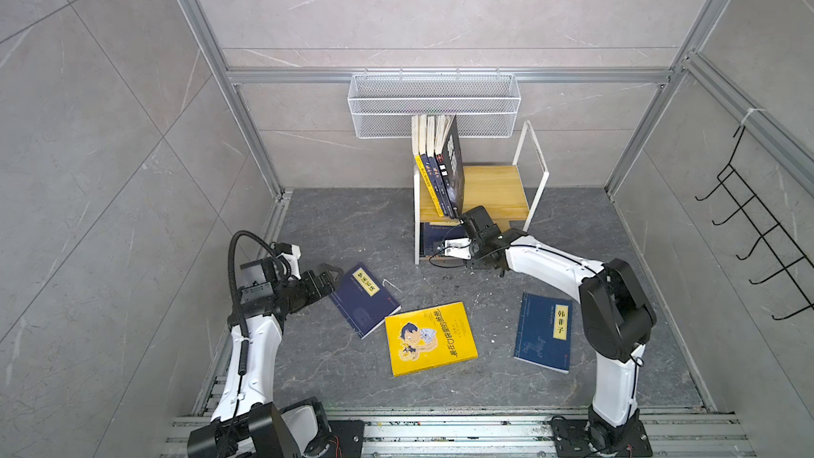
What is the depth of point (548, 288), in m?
0.993
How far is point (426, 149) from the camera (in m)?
0.739
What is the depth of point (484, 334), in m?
0.903
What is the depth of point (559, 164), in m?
1.201
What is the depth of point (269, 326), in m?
0.550
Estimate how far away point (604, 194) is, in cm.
126.5
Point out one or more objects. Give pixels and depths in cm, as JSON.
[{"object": "yellow book on shelf", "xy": [415, 122], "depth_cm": 80.2}, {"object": "yellow cartoon book", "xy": [418, 341], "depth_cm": 87.3}, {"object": "white wire mesh basket", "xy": [379, 100], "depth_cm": 98.9}]
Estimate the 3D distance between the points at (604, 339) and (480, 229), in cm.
31.8
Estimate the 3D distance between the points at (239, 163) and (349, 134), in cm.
38.0
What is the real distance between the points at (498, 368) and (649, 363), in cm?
37.1
